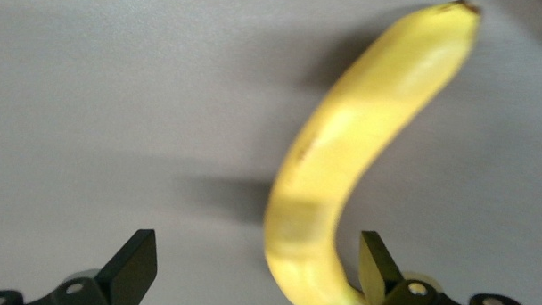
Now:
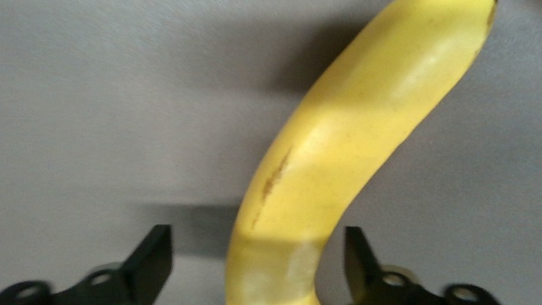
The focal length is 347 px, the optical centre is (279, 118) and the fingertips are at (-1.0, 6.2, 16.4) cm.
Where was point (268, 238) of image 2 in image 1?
[299, 193]
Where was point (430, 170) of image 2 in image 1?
[429, 153]
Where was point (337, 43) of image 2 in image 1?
[356, 49]
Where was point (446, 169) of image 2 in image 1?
[443, 152]
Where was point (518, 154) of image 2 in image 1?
[503, 142]
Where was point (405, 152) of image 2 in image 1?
[408, 136]
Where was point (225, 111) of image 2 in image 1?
[267, 100]
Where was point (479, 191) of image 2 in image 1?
[471, 171]
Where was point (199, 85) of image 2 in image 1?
[248, 79]
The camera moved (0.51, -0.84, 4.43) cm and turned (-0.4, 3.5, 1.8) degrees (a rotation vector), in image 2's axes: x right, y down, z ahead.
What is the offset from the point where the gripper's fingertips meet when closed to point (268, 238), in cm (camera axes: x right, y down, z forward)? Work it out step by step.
In image 1: (299, 193)
Lens distortion: small
With the camera's turn undone = (299, 193) rotated by (0.4, -3.5, -1.8) degrees = (280, 190)
Disparity in y = 190 - 238 = -48 px
Pixels from centre = 190 - 118 = 72 px
Depth = (focal length * move down - pixels from centre * move ahead) / disparity = (347 * (-0.84) - 72 * 4.43) / (-48) = (-291.48 - 318.96) / (-48) = -610.44 / (-48) = 12.7 cm
Right of the camera = (x - centre x) * depth / focal length = (268 - 279) * 12.7 / 347 = -0.4 cm
Down from the camera = (y - centre y) * depth / focal length = (238 - 118) * 12.7 / 347 = 4.4 cm
From the fingertips = (right, down, depth) - fingertips = (-0.4, 4.4, 12.7) - (-1.0, 6.2, 16.4) = (0.6, -1.8, -3.7) cm
Between the fingers? no
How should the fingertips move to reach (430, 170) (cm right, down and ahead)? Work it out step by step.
In image 1: (429, 153)
Lens distortion: small
With the camera's turn undone = (429, 153) rotated by (0.4, -3.5, -1.8) degrees = (405, 145)
Disparity in x = 405 - 430 = -25 px
Pixels from centre = 405 - 279 = 126 px
Depth = (focal length * move right - pixels from centre * move ahead) / disparity = (347 * 0.51 - 126 * 4.43) / (-25) = (176.97 - 558.18) / (-25) = -381.21 / (-25) = 15.2 cm
Right of the camera = (x - centre x) * depth / focal length = (430 - 279) * 15.2 / 347 = 6.6 cm
Down from the camera = (y - centre y) * depth / focal length = (170 - 118) * 15.2 / 347 = 2.3 cm
From the fingertips = (right, down, depth) - fingertips = (6.6, 2.3, 15.2) - (-1.0, 6.2, 16.4) = (7.6, -3.9, -1.2) cm
Between the fingers? no
